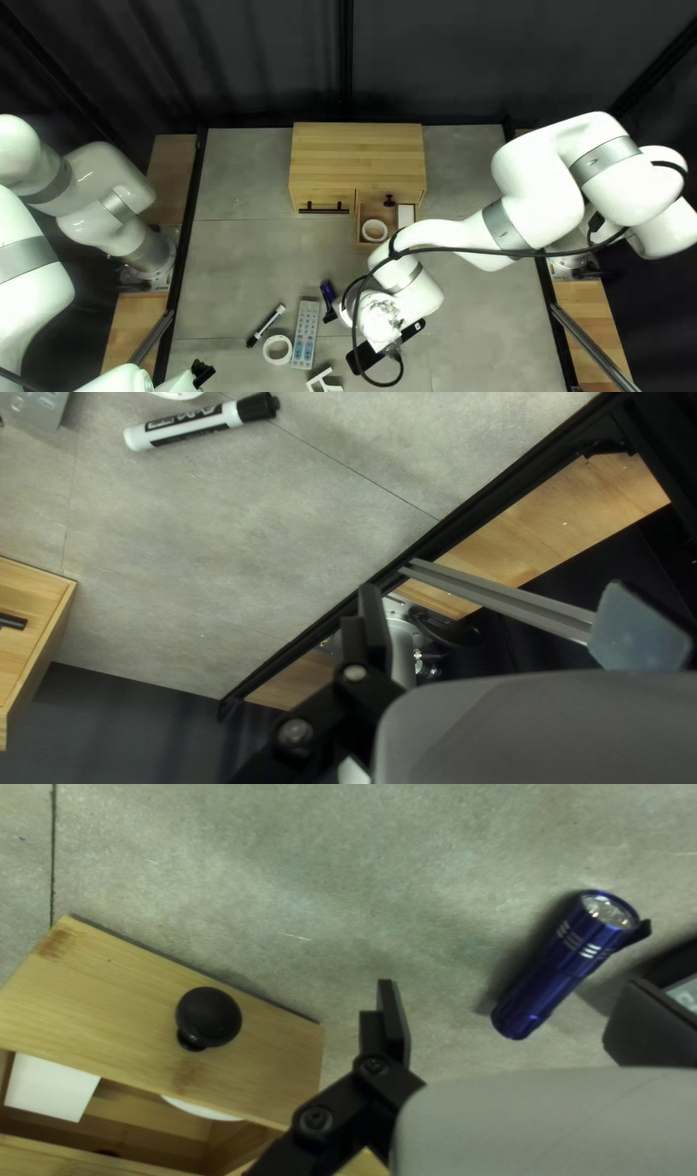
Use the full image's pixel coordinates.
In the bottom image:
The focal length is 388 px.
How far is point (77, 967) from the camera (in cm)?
18.0
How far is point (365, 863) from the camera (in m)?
0.17
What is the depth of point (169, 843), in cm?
16.3
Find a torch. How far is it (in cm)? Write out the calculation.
Pixel: (555, 973)
Endpoints: (491, 1018), (627, 903)
Size in the image = sqrt((627 - 491)^2 + (1018 - 903)^2) = 178 px
Physical size: about 8.5 cm
Distance from the camera = focal length * physical size / size in the image = 388 * 8.5 / 178 = 18.5 cm
